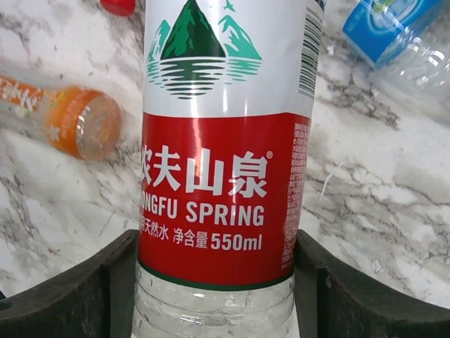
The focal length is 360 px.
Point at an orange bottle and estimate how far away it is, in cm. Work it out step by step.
Pixel: (66, 115)
Edge pixels: (15, 131), (35, 72)
Size in the image = sqrt((35 - 15)^2 + (131 - 72)^2) = 62 px
True size ≈ 5.7 cm
Distance = focal length * true size / size in the image = 360 * 5.7 / 62 = 33.1 cm
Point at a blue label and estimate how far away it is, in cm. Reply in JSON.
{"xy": [385, 14], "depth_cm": 25.5}
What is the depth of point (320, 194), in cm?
31.4
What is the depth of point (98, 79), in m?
0.372
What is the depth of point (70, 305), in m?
0.080
